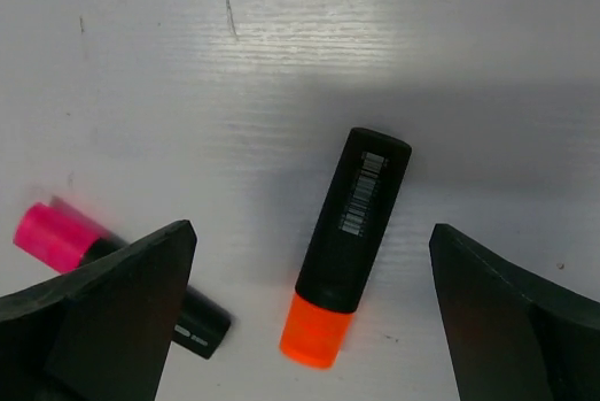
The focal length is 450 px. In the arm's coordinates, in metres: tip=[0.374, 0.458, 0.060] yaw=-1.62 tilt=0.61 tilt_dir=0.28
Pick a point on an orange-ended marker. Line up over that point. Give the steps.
Orange-ended marker: pixel (343, 246)
Where the gripper would land: (327, 208)
Error right in the picture ≈ 0.007 m
Error up in the picture ≈ -0.015 m
Picture right, in the arm's axes = (cos(yaw), sin(yaw)) = (cos(-1.62), sin(-1.62)) = (-0.049, -0.999)
Picture up, in the arm's axes = (-sin(yaw), cos(yaw)) = (0.999, -0.049)
Move = error right · picture right + error up · picture up = 0.007 · (-0.049, -0.999) + (-0.015) · (0.999, -0.049) = (-0.015, -0.006) m
Target = tip + move = (0.374, 0.458) + (-0.015, -0.006) = (0.359, 0.452) m
Length of the move = √((-0.015)² + (-0.006)²) = 0.016 m
Lined up before moving (within 0.02 m)? 0.016 < 0.02, so yes
